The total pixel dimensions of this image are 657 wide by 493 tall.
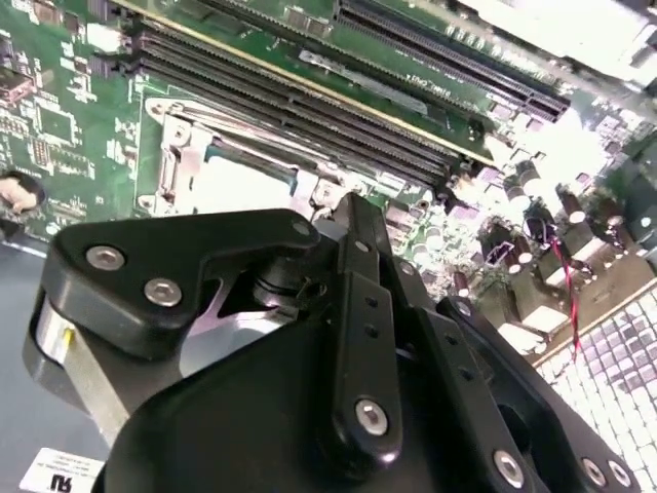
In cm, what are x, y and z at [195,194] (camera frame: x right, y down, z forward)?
(-6.3, -2.4, 19.5)

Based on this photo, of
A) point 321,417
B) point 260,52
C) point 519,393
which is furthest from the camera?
point 260,52

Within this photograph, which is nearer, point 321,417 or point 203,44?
point 321,417

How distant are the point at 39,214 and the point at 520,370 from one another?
0.824 feet

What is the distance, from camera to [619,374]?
15.7 cm

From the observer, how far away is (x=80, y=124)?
0.185m

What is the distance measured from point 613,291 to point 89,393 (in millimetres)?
194

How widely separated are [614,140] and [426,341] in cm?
13.1

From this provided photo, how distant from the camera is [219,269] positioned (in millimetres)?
91

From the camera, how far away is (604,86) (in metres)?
0.146

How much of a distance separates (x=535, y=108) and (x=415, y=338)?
0.335 feet

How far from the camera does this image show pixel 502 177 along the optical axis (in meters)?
0.175

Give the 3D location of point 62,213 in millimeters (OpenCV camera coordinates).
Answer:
(-147, -17, 225)

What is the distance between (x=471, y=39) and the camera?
5.54 inches

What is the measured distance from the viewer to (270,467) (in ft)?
0.185

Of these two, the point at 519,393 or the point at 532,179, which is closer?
the point at 519,393

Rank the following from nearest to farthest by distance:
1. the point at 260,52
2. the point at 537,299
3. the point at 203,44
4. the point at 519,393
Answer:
the point at 519,393
the point at 260,52
the point at 203,44
the point at 537,299

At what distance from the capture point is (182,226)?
89 mm

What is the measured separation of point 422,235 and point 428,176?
0.121 feet

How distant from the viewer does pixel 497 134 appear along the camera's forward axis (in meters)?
0.153

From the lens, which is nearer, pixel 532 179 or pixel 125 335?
pixel 125 335

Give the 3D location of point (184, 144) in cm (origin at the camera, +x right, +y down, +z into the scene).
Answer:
(-6.2, -4.4, 17.8)

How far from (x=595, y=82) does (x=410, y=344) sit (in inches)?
4.85
